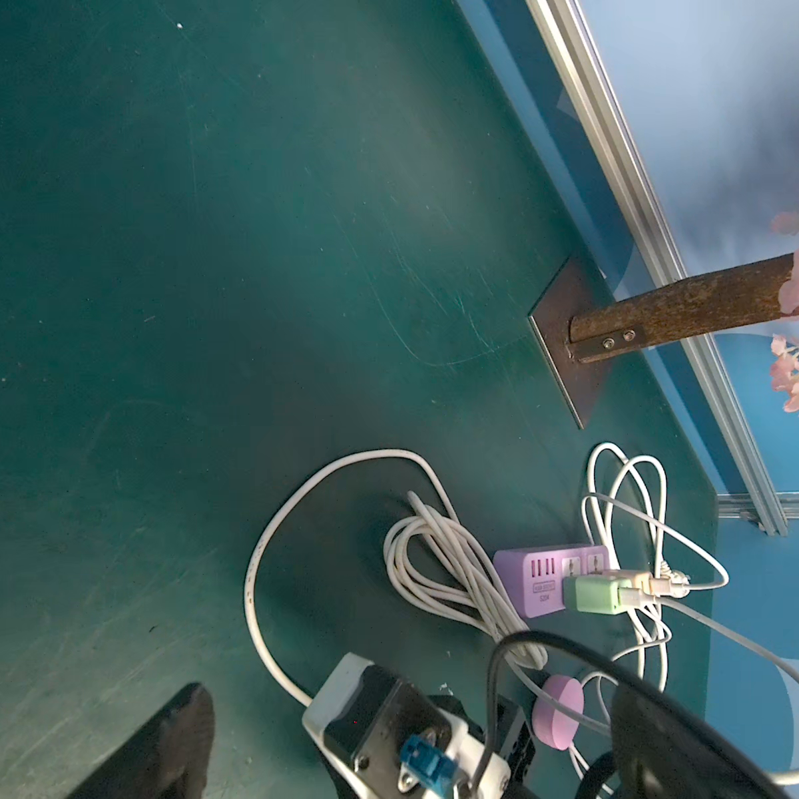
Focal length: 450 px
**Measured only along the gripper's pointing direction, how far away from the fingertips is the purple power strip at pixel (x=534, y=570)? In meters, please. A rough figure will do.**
0.22

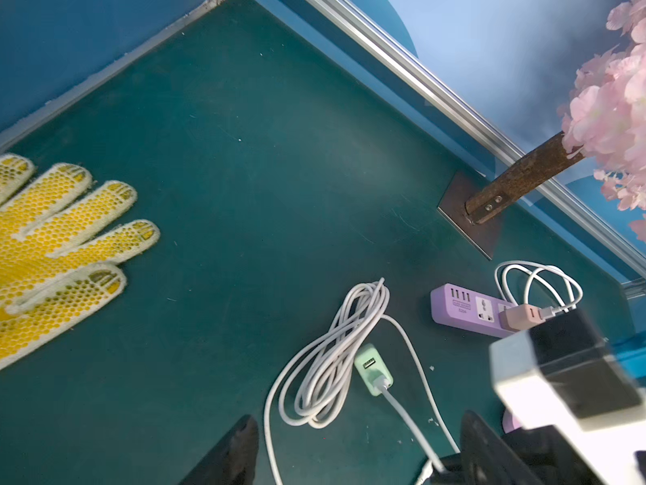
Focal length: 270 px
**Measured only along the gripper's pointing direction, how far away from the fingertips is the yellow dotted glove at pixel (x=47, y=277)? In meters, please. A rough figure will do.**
0.12

